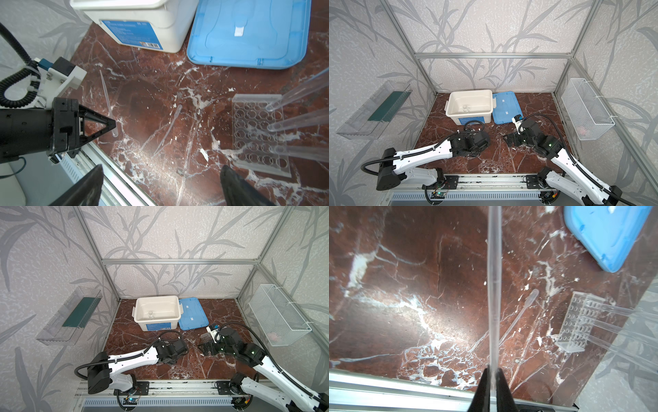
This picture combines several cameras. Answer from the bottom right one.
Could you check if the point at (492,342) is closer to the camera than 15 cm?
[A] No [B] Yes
A
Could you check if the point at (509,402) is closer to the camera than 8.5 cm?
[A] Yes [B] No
A
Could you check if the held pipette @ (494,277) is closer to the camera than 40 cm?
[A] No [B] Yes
B
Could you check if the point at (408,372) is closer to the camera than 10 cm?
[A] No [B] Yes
A
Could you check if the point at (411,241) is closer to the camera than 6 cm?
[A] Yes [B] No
B
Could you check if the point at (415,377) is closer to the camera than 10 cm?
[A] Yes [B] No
B
